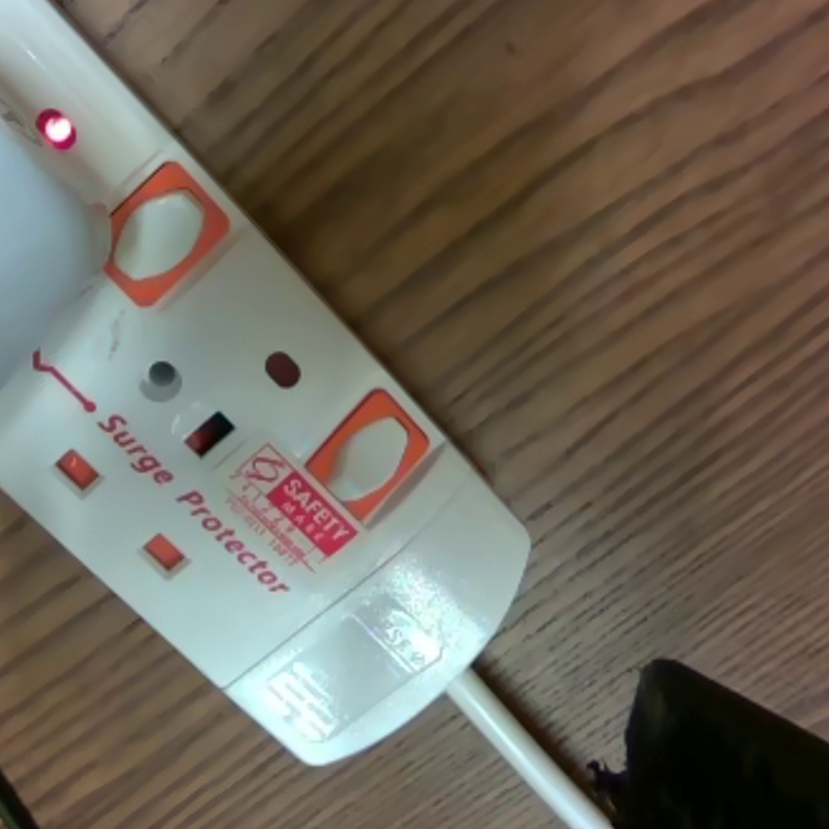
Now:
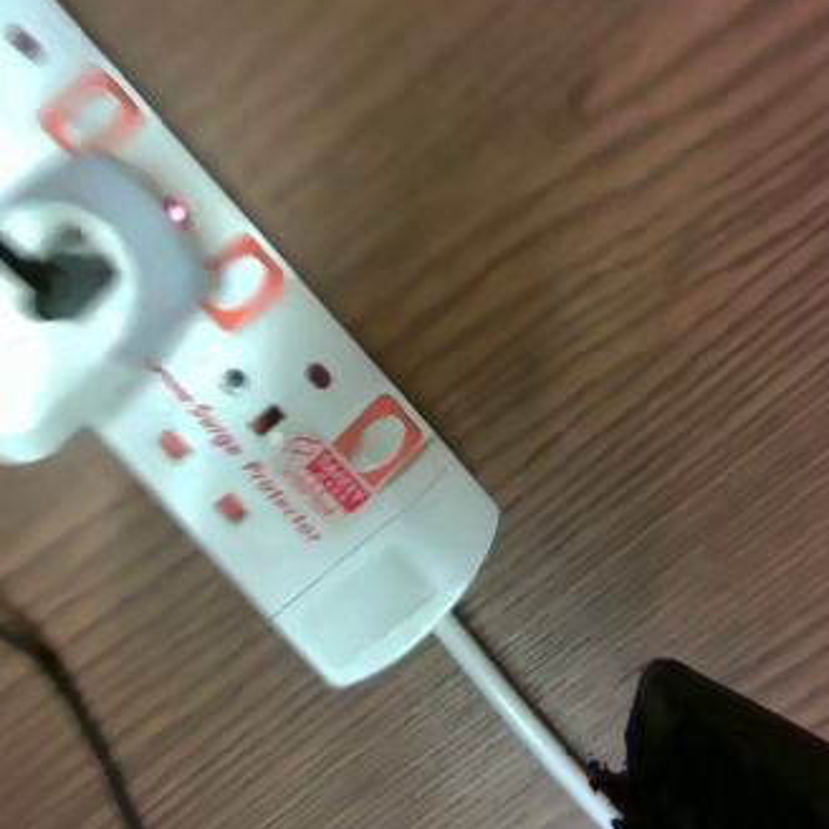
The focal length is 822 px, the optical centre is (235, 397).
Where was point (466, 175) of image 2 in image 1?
[494, 56]
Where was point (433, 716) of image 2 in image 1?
[432, 762]
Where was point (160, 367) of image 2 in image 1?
[50, 366]
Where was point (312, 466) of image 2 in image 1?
[275, 495]
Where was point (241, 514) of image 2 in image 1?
[177, 560]
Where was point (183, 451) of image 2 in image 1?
[91, 478]
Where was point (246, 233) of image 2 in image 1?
[167, 156]
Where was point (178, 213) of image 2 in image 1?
[59, 129]
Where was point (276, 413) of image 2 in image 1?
[223, 424]
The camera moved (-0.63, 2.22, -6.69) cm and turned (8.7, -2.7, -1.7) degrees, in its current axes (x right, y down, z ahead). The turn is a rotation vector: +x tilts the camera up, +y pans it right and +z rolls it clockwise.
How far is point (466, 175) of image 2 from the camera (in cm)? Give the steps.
Match in image 1: (494, 56)
Lens distortion: small
Corrected for the turn = (494, 56) rotated by (-8.7, 2.7, 1.7) degrees = (531, 198)
Parallax in x = 531 - 466 = 65 px
Pixels from centre = 531 - 235 = 296 px
Depth = (focal length * move right - pixels from centre * move ahead) / parallax = (822 * (-0.63) - 296 * (-6.69)) / 65 = (-517.86 - (-1980.24)) / 65 = 1462.38 / 65 = 22.5 cm
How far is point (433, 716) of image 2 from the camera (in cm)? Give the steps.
Match in image 1: (432, 762)
Lens distortion: small
Corrected for the turn = (432, 762) rotated by (-8.7, 2.7, 1.7) degrees = (479, 937)
Parallax in y = 937 - 716 = 221 px
Pixels from centre = 937 - 397 = 540 px
Depth = (focal length * move down - pixels from centre * move ahead) / parallax = (822 * 2.22 - 540 * (-6.69)) / 221 = (1824.84 - (-3612.6)) / 221 = 5437.44 / 221 = 24.6 cm
